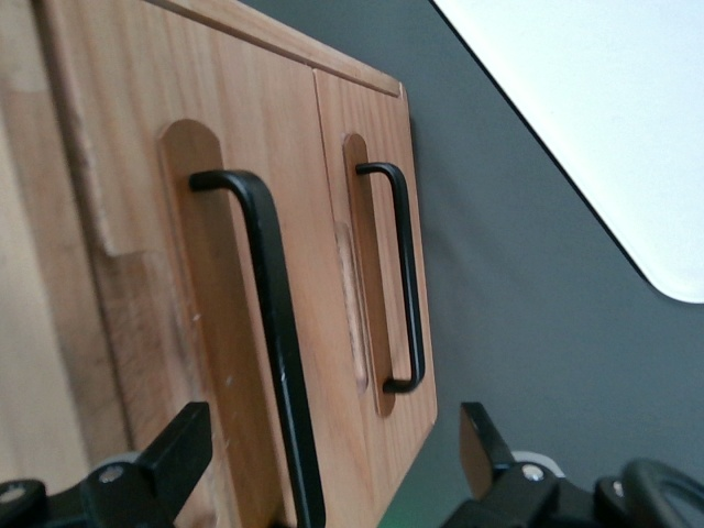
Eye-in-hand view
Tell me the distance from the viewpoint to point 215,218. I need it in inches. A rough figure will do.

7in.

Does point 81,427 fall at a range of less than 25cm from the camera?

Yes.

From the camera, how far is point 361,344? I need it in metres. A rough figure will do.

0.29m.

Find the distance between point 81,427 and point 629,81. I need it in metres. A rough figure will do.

0.40m.

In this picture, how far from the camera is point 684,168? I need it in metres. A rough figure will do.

0.31m.

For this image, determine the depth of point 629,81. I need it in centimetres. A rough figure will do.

32cm.

